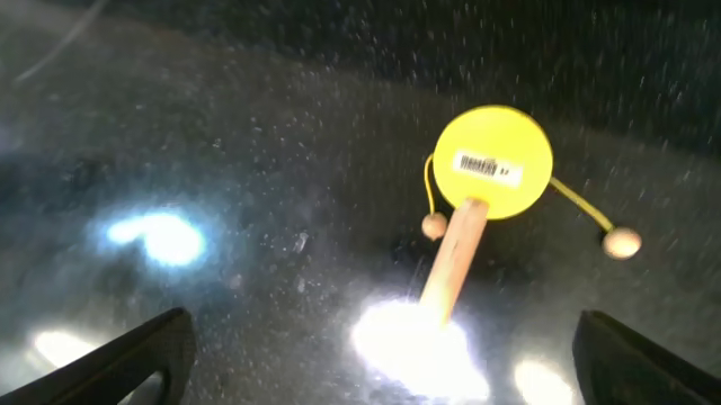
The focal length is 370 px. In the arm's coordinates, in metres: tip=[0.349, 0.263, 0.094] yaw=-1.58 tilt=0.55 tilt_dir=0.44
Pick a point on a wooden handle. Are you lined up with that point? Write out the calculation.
Wooden handle: pixel (456, 259)
Where the gripper would land: (403, 269)
Error right in the image ≈ 0.025 m
Error up in the image ≈ 0.008 m
Image right, in the arm's axes = (cos(yaw), sin(yaw)) = (cos(-1.58), sin(-1.58)) = (-0.009, -1.000)
Image up, in the arm's axes = (-sin(yaw), cos(yaw)) = (1.000, -0.009)
Move = error right * image right + error up * image up = 0.025 * (-0.009, -1.000) + 0.008 * (1.000, -0.009) = (0.008, -0.025) m
New position = tip + move = (0.349, 0.263) + (0.008, -0.025) = (0.357, 0.238) m
Distance to move = sqrt(0.008^2 + (-0.025)^2) = 0.026 m
Lined up (within 0.02 m)? 0.026 >= 0.02, so no
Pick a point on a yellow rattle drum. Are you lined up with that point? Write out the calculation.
Yellow rattle drum: pixel (493, 163)
Where the gripper would land: (403, 269)
Error right in the image ≈ 0.040 m
Error up in the image ≈ 0.049 m
Image right, in the arm's axes = (cos(yaw), sin(yaw)) = (cos(-1.58), sin(-1.58)) = (-0.009, -1.000)
Image up, in the arm's axes = (-sin(yaw), cos(yaw)) = (1.000, -0.009)
Move = error right * image right + error up * image up = 0.040 * (-0.009, -1.000) + 0.049 * (1.000, -0.009) = (0.049, -0.040) m
New position = tip + move = (0.349, 0.263) + (0.049, -0.040) = (0.398, 0.223) m
Distance to move = sqrt(0.049^2 + (-0.040)^2) = 0.063 m
Lined up (within 0.02 m)? 0.063 >= 0.02, so no
